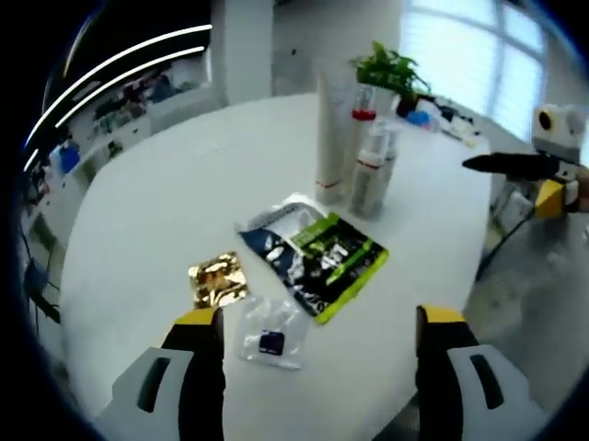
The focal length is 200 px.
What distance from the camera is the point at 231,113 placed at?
2.380 feet

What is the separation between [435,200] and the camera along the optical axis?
307mm

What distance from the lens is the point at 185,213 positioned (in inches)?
10.35

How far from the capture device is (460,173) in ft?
1.337

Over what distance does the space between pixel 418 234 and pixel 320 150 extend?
0.577ft

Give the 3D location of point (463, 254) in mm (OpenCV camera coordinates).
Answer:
(222, 41, 223)

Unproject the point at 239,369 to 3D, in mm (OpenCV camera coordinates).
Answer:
(-65, 128, 129)

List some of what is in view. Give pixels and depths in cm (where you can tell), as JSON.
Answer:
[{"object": "clear packet", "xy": [269, 333]}, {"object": "red-collared pump bottle", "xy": [360, 138]}, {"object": "round white tabletop", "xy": [138, 211]}, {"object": "gold foil packet", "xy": [217, 279], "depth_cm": 19.2}, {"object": "tall white tube", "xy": [329, 138], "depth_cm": 20.9}, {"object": "green-and-black sachet", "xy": [317, 253], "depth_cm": 21.9}]

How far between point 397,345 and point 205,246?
24.5 centimetres

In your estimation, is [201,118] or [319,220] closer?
[319,220]

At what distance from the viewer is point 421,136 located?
0.587m

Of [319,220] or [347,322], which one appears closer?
[347,322]

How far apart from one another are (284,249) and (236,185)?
0.169 metres

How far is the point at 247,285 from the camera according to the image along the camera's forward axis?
0.191 metres

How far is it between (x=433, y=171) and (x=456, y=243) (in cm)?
23.1

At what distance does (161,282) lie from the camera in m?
0.179

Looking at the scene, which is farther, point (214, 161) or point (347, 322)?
point (214, 161)

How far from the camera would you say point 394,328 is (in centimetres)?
16.1
